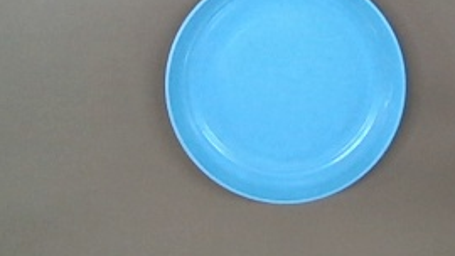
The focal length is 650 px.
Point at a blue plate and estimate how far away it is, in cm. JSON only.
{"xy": [283, 69], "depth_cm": 55.5}
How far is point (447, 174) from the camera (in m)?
0.570
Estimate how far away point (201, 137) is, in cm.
55.5
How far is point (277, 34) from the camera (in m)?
0.552
